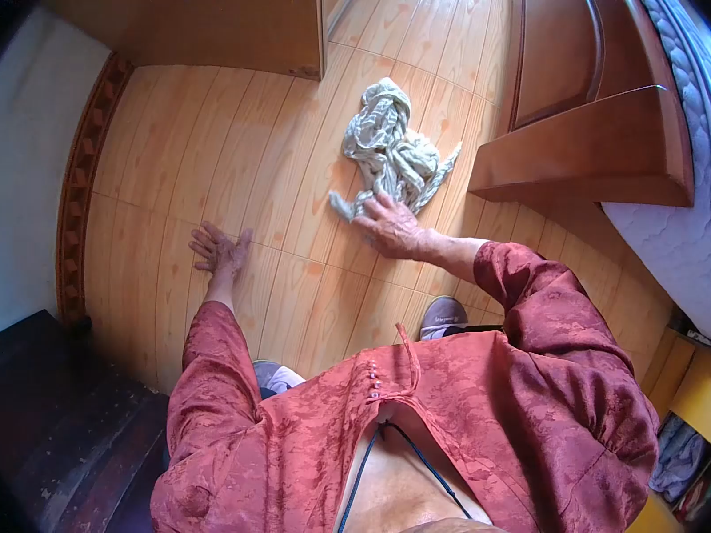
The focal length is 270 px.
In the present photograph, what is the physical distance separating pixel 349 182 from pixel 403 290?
10.22 inches

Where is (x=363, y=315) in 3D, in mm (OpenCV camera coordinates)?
(17, 109, 598)

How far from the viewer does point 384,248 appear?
18.71 inches

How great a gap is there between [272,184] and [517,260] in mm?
476

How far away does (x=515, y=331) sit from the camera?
0.25 meters

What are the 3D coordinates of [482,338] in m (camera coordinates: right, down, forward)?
(0.145, 0.083, 0.280)

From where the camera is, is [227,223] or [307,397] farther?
[227,223]

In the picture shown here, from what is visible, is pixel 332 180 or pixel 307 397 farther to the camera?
pixel 332 180

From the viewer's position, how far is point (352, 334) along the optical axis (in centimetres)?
60.6

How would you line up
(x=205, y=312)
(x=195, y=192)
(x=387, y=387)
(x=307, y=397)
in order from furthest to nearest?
1. (x=195, y=192)
2. (x=205, y=312)
3. (x=307, y=397)
4. (x=387, y=387)

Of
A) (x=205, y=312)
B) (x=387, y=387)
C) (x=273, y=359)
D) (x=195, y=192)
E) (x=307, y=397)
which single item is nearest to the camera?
(x=387, y=387)

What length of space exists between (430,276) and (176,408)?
0.54m

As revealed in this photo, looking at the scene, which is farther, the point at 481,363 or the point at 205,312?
the point at 205,312

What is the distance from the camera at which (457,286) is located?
0.61 m

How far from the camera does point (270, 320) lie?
1.925ft

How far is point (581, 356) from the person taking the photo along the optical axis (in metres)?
0.16

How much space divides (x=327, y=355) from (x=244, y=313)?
8.50 inches

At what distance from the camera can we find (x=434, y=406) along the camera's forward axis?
0.23 metres

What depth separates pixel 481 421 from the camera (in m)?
0.18

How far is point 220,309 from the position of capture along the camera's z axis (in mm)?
381

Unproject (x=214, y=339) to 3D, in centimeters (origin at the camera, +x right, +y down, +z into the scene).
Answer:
(-19.4, 10.0, 33.0)

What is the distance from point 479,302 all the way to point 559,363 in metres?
0.49

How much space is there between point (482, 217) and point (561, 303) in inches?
15.71
